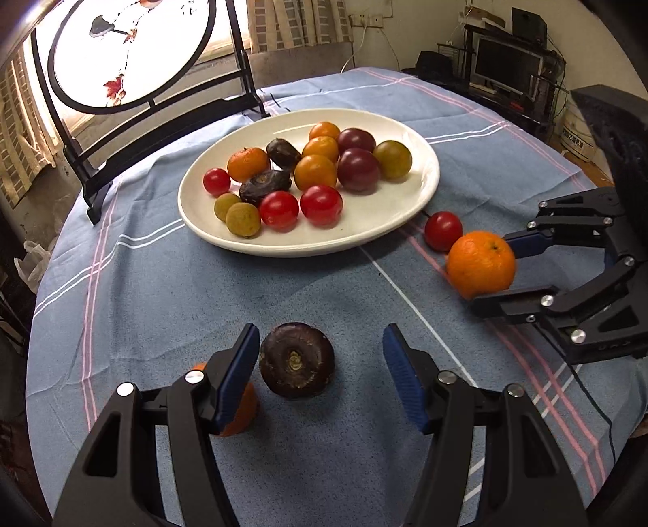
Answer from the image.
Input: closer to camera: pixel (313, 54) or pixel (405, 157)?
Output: pixel (405, 157)
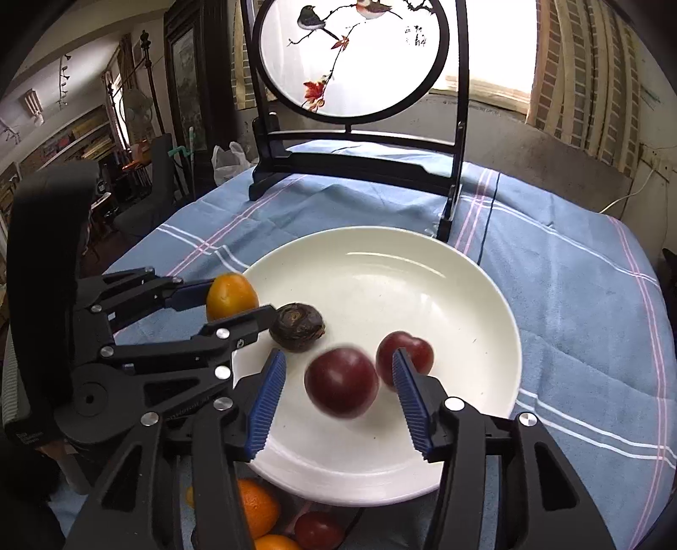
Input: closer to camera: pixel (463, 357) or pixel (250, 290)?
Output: pixel (250, 290)
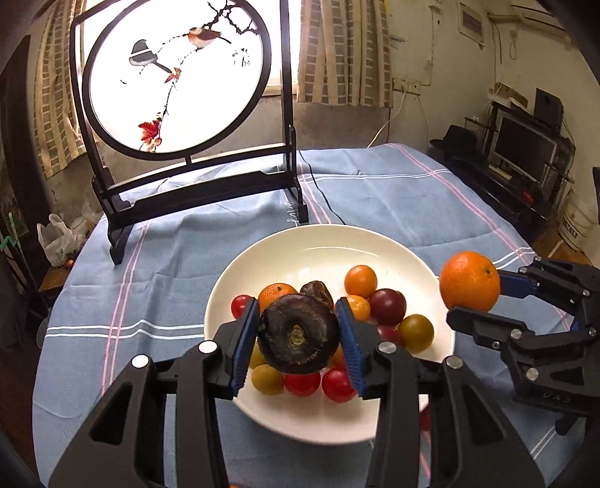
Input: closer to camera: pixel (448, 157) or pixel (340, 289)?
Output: pixel (340, 289)
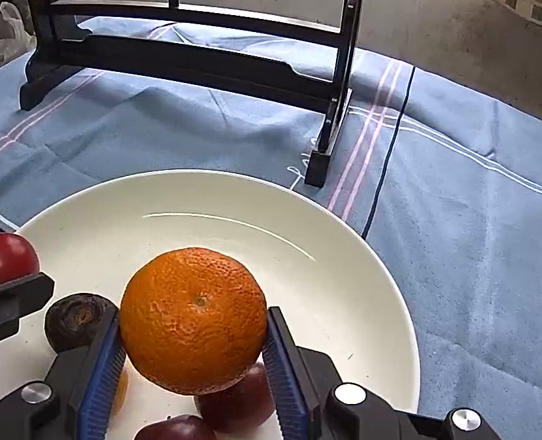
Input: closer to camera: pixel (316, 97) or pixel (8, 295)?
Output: pixel (8, 295)
